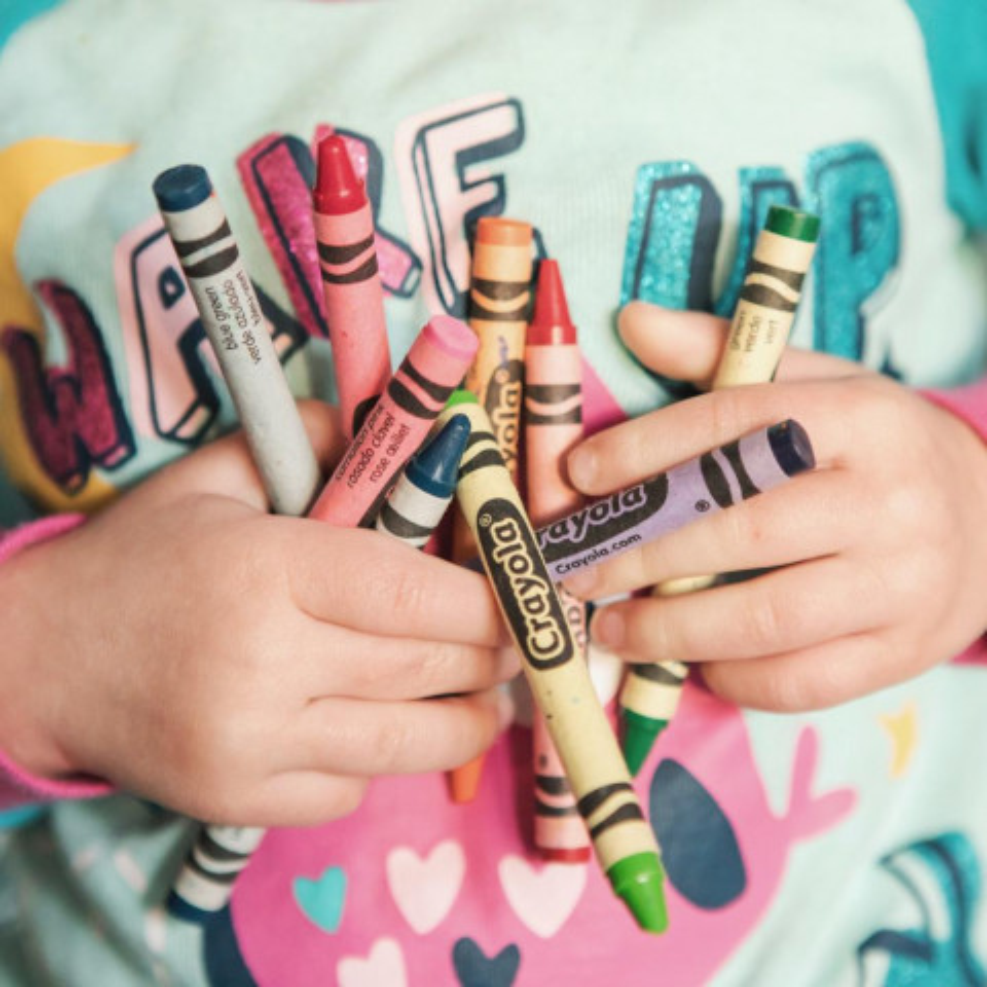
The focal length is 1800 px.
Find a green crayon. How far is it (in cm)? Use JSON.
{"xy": [560, 677], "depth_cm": 25.8}
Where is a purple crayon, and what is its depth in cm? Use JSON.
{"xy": [675, 498], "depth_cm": 26.4}
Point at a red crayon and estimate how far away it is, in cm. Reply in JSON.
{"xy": [545, 506], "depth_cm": 29.1}
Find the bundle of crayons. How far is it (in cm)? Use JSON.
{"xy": [482, 482], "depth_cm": 26.6}
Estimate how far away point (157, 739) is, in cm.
28.7
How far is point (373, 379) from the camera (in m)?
0.276
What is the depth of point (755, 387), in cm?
28.2
